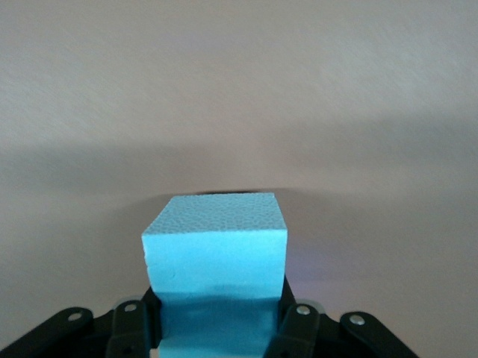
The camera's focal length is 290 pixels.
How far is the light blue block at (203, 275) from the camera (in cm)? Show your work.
Real span ≈ 5.8 cm
Edges: (149, 277), (284, 274)
Span in the image = √((284 - 149)² + (277 - 274)²) = 135 px
Distance = focal length × real span / span in the image = 290 × 5.8 / 135 = 12.5 cm
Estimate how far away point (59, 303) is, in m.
0.21
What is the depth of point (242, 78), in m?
0.17
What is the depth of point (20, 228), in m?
0.20
